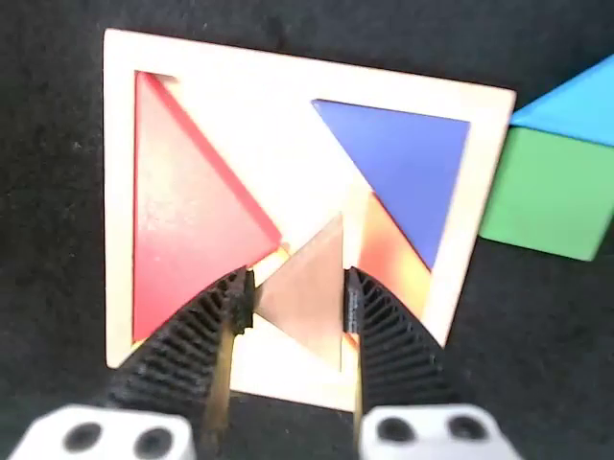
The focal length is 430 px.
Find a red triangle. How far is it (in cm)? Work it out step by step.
Location: (183, 220)
Edge pixels: (132, 206), (260, 207)
Apparent size = √((260 − 132)² + (207 − 206)²) = 128 px
Physical size ≈ 4.5 cm
Distance = focal length × physical size ÷ apparent size = 430 × 4.5 ÷ 128 = 15.1 cm
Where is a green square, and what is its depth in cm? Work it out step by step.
Location: (542, 196)
Edge pixels: (540, 250), (565, 137)
Apparent size = √((565 − 540)² + (250 − 137)²) = 116 px
Physical size ≈ 3.7 cm
Distance = focal length × physical size ÷ apparent size = 430 × 3.7 ÷ 116 = 13.7 cm
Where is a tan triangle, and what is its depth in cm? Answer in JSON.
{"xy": [312, 311], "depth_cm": 12.6}
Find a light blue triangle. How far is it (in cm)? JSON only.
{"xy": [576, 105], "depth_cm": 12.9}
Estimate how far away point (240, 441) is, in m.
0.189
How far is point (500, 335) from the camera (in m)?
0.160
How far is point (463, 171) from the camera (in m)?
0.138
